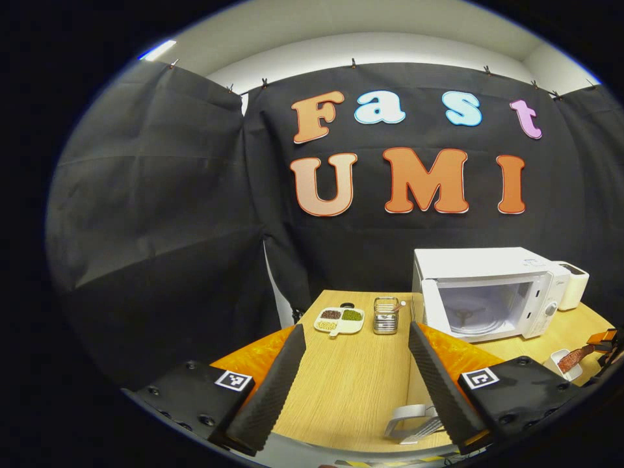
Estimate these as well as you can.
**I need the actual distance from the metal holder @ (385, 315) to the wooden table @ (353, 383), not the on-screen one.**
0.28 m.

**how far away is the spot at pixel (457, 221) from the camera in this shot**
0.71 m.

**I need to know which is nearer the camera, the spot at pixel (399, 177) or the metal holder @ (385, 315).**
The metal holder @ (385, 315).

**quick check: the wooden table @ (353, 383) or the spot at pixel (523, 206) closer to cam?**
The wooden table @ (353, 383).

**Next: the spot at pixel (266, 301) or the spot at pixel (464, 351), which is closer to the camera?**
The spot at pixel (464, 351).

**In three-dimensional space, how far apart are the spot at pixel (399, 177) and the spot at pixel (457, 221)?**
0.33 m.

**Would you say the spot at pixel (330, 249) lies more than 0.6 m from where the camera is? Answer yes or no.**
Yes.

